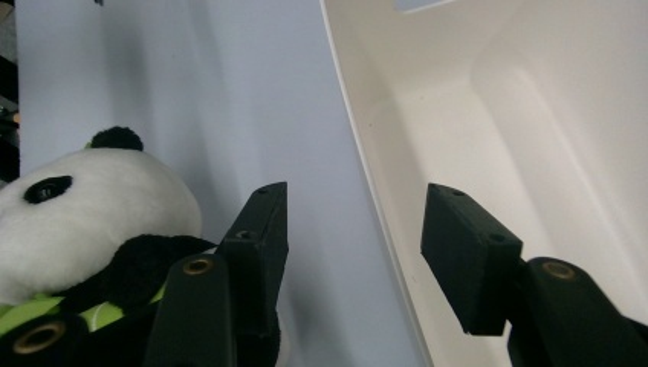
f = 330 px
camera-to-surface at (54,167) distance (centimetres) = 21.0
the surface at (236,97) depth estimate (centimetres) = 32.1
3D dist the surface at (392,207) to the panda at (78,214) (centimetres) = 20.9
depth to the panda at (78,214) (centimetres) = 18.4
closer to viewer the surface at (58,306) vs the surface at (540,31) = surface at (58,306)
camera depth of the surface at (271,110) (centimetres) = 31.1
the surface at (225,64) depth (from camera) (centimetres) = 33.4
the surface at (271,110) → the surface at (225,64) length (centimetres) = 7.5
